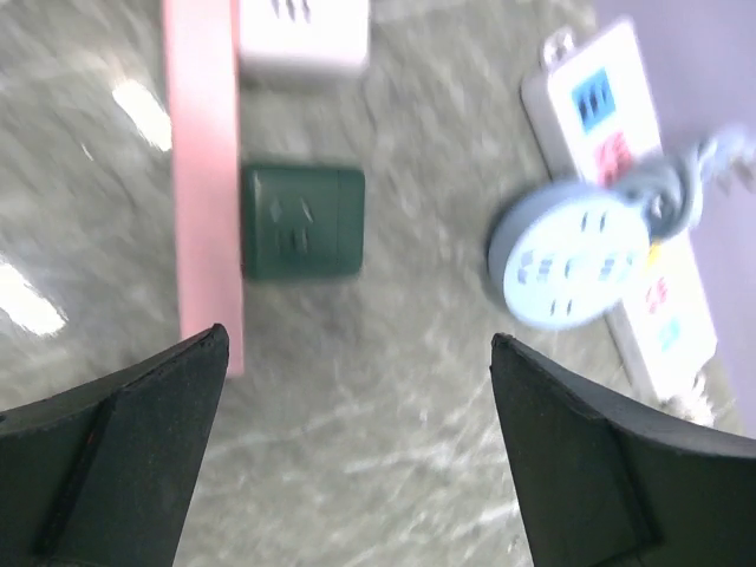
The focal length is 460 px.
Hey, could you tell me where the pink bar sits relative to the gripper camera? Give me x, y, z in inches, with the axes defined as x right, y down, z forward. (-2.7, -4.1, 7.2)
